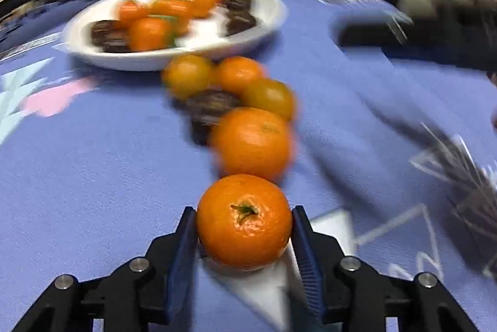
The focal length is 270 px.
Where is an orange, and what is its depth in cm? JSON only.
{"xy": [243, 214], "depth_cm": 10.2}
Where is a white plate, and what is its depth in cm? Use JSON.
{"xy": [219, 45], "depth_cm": 20.4}
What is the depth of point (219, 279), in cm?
12.1
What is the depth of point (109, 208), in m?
0.142
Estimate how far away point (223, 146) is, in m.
0.140
